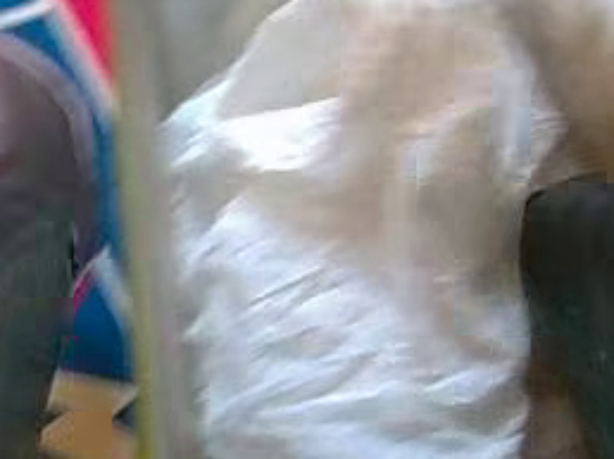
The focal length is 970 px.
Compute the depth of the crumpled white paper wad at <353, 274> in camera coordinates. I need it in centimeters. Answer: 10 centimeters
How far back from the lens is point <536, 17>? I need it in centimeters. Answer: 10 centimeters
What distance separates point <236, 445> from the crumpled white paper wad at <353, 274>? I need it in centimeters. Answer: 2 centimeters
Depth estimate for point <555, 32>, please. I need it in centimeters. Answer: 10 centimeters
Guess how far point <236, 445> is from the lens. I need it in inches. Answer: 4 inches
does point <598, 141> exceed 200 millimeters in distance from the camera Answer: No
